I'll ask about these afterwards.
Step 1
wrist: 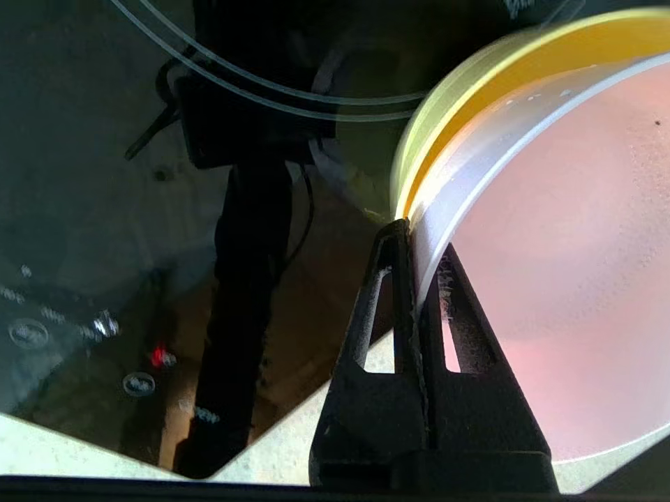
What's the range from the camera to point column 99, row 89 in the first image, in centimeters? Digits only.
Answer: 14.2
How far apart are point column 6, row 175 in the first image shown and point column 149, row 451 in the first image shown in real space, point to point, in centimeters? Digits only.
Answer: 14.6
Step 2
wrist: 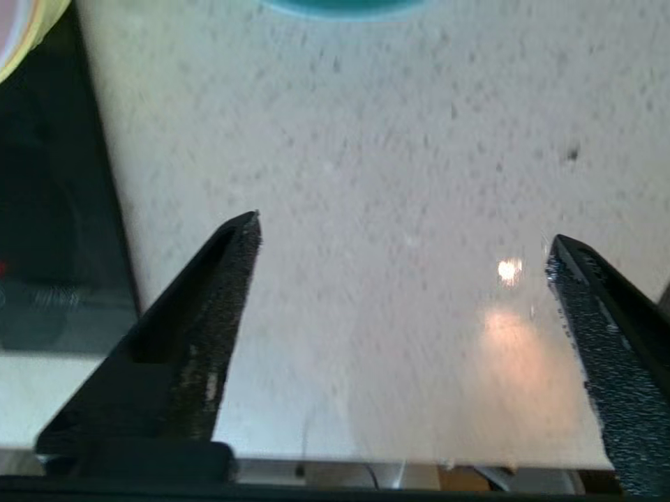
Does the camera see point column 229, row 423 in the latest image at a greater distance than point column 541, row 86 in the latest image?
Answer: Yes
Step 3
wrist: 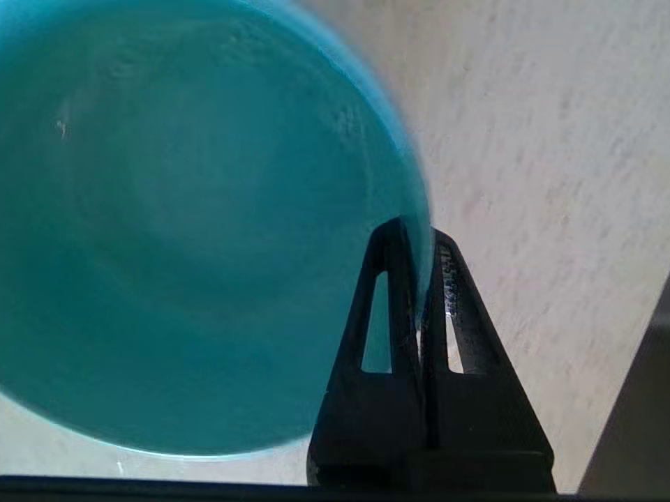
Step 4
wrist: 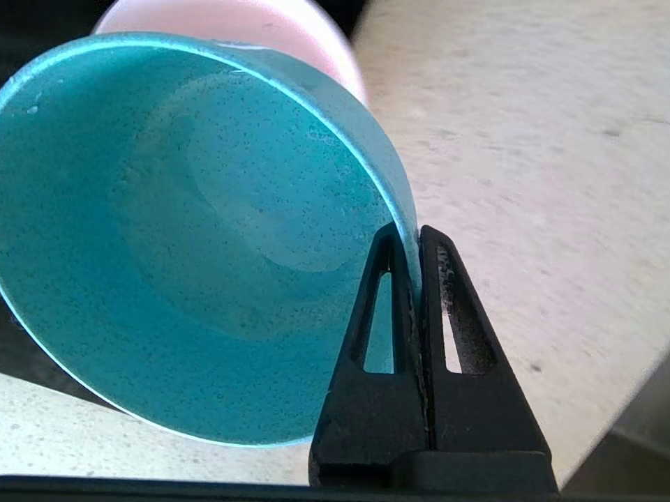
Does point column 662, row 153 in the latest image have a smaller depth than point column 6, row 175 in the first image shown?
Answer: No
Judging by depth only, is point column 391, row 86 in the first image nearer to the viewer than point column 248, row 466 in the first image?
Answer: Yes
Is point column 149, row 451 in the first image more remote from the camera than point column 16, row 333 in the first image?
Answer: Yes
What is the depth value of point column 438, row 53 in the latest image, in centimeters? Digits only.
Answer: 23.7
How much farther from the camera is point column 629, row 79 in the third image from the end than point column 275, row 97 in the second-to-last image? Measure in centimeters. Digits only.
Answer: 4.5
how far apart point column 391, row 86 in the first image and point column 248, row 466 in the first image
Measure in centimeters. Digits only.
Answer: 20.6
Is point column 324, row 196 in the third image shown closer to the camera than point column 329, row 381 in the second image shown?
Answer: Yes
